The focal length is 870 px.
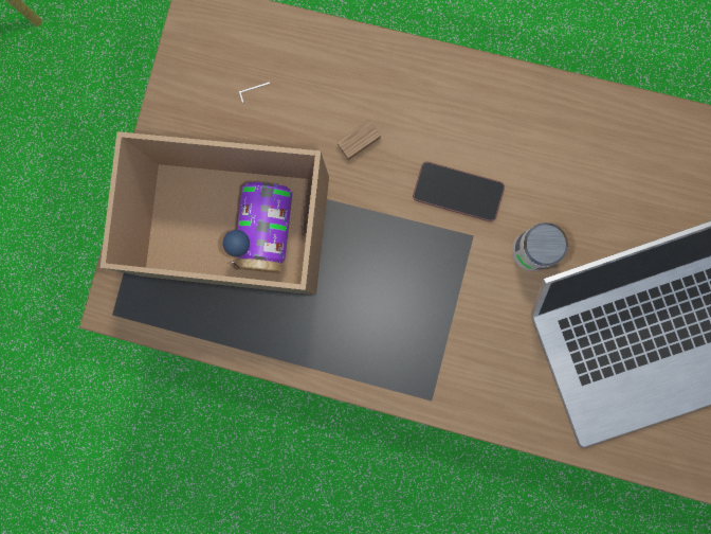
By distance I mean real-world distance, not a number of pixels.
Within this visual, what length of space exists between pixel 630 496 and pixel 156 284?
147.1cm

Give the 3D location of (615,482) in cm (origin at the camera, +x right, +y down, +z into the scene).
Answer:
(67.9, 56.4, 230.8)

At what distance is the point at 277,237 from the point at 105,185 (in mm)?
1183

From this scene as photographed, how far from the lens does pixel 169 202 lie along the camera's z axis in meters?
1.46

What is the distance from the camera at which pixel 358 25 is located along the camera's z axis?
147.4cm

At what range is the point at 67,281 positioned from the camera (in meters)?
2.38

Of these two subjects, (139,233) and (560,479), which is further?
(560,479)

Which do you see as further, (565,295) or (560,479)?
(560,479)

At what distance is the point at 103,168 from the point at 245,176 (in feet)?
3.55

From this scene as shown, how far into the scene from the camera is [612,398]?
141.0 cm

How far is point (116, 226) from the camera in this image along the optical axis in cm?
127.0

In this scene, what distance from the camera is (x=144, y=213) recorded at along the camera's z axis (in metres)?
1.41

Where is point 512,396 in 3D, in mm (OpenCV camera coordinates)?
(255, 211, 1426)

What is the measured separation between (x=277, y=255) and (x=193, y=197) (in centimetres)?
19.8

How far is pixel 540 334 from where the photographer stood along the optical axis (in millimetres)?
1420

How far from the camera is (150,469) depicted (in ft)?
7.67
